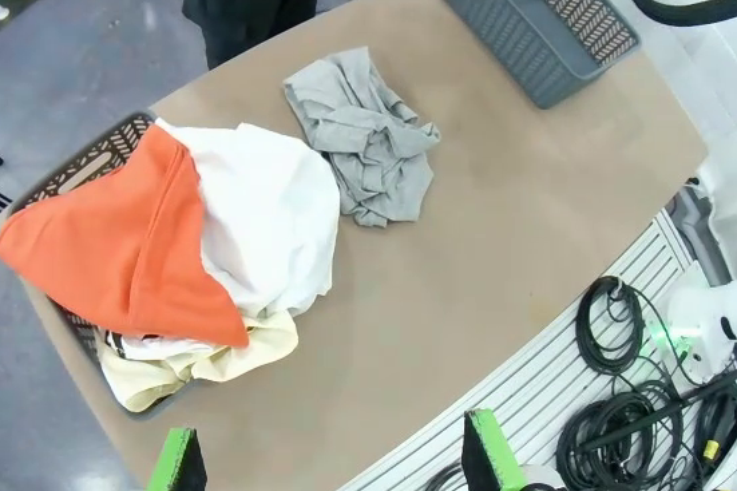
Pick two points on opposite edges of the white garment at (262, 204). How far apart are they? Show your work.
Physical size ≈ 22.7 cm
Endpoints: (237, 127), (299, 314)
Size in pixels = √((299 − 237)² + (314 − 127)²) = 197 px
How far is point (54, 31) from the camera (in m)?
1.612
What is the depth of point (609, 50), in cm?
69.2
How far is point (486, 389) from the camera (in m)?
0.769
